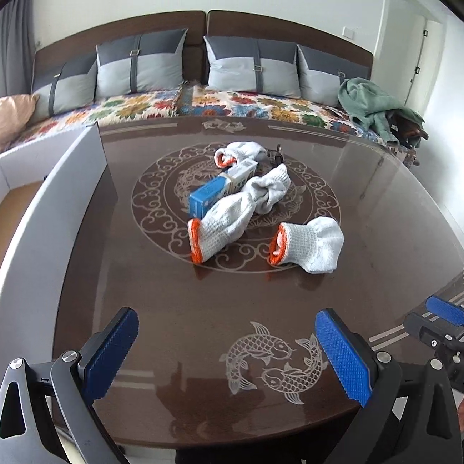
If the white glove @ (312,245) were pushed sideways toward the image's nearest edge, would it go right or left?
right

To tow the white glove over to the white sock @ (225,223), which way should the robot drag it, left or right?
left

If the image is split into two equal columns numbered 0 and 1 from the right, which holds the green cloth @ (368,105), column 1 or column 0?
column 0

